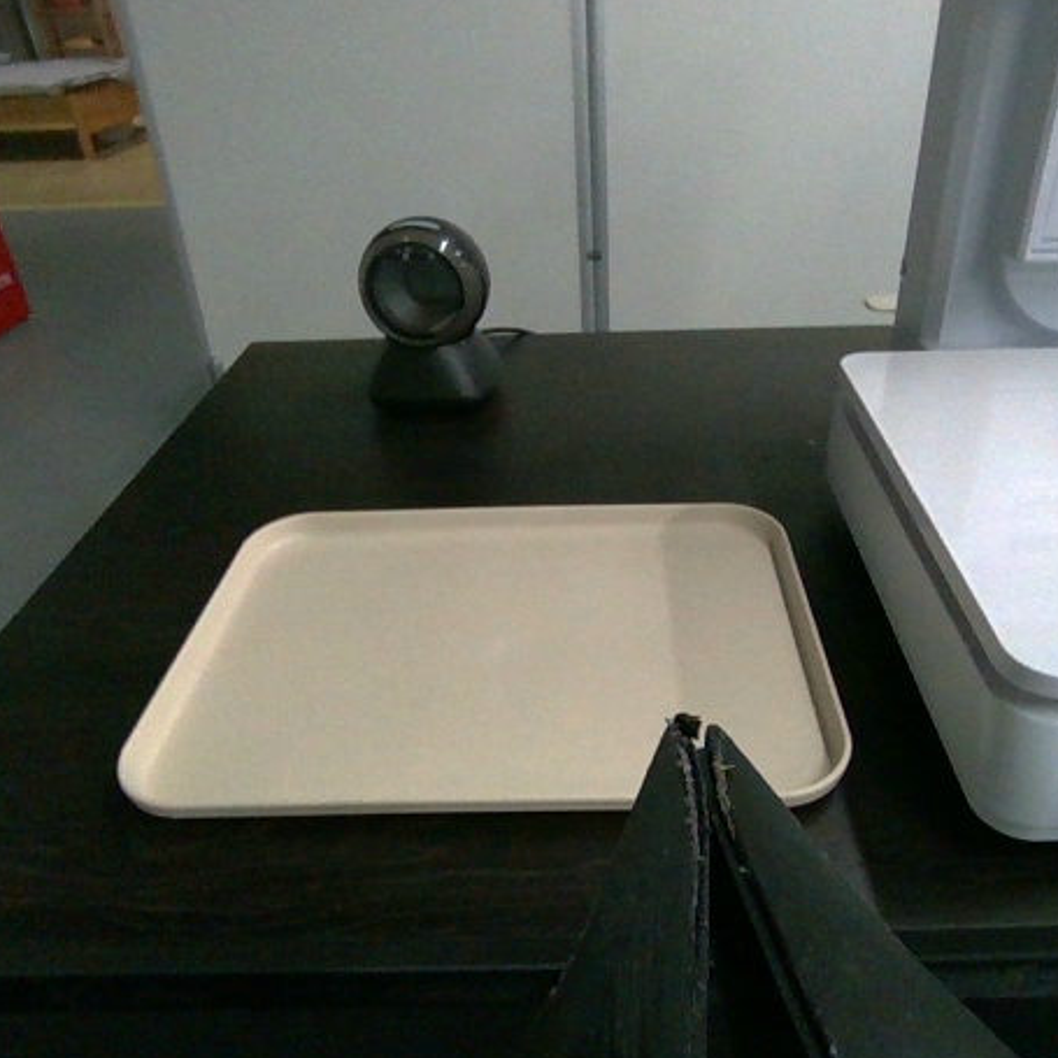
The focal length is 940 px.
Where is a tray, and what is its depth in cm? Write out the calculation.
Location: (496, 659)
Edge pixels: (171, 665), (822, 654)
Apparent size = √((822 − 171)² + (665 − 654)²) = 651 px
Actual size ≈ 30.1 cm
Depth = focal length × actual size ÷ apparent size = 940 × 30.1 ÷ 651 = 43.5 cm
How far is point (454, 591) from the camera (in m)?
0.496
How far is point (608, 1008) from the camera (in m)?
0.063
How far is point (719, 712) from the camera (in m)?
0.409
